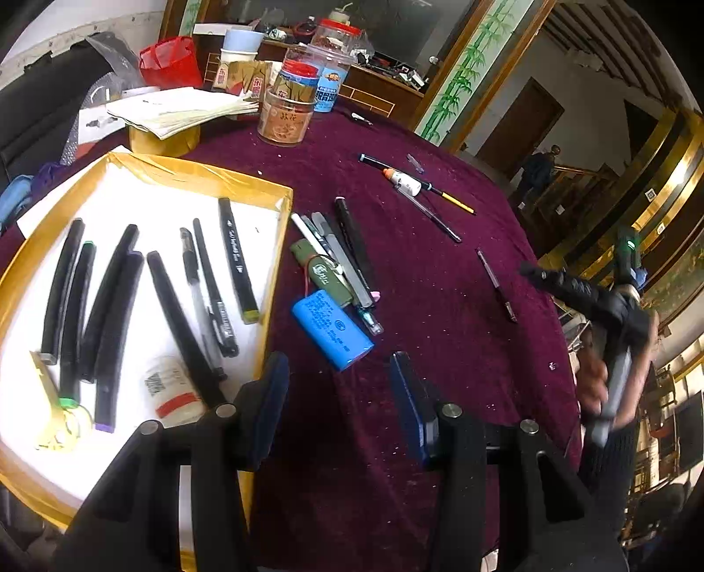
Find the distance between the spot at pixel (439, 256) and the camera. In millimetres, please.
363 millimetres
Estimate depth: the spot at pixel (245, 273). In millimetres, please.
210 millimetres
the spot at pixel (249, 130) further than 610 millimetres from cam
No
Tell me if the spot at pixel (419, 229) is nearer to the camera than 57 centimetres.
Yes
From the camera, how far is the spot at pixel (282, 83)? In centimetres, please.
30.0 centimetres
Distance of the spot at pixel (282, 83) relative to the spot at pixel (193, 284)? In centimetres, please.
30.9 centimetres
